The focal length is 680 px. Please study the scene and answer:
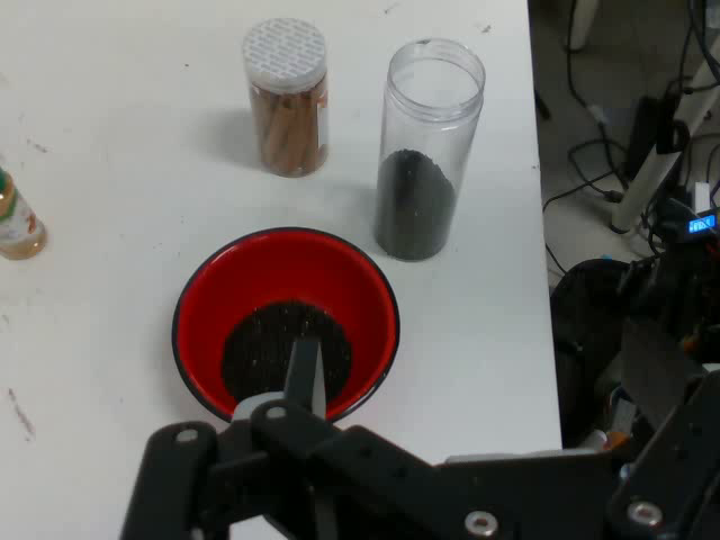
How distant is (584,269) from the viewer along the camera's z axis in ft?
3.364

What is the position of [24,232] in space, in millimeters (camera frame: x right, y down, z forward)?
(-262, -29, 535)

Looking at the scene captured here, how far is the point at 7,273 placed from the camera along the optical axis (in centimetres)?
54.2

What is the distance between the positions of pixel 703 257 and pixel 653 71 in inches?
29.97

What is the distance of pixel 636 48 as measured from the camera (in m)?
1.483

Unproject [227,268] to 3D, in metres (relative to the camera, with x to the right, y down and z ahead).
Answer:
(-0.096, -0.001, 0.493)

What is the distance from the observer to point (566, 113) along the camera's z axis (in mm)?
1397

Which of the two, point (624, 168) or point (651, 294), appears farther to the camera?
point (624, 168)

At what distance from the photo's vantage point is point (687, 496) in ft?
0.320

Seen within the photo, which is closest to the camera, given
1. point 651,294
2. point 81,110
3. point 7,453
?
point 7,453

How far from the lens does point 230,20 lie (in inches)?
27.23

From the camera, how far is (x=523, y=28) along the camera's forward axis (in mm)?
701

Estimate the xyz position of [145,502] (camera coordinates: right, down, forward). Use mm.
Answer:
(-34, 37, 109)

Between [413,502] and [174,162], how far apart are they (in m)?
0.546

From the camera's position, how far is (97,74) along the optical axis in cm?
64.7

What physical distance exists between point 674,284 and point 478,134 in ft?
1.222

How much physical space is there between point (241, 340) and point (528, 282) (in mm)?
233

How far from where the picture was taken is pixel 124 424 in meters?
0.485

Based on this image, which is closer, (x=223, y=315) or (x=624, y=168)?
(x=223, y=315)

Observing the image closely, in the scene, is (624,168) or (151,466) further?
(624,168)

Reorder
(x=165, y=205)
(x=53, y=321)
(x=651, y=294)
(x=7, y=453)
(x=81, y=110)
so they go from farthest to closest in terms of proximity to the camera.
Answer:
(x=651, y=294) → (x=81, y=110) → (x=165, y=205) → (x=53, y=321) → (x=7, y=453)

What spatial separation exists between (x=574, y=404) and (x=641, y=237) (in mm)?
452

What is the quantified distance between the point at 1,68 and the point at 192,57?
17.6cm
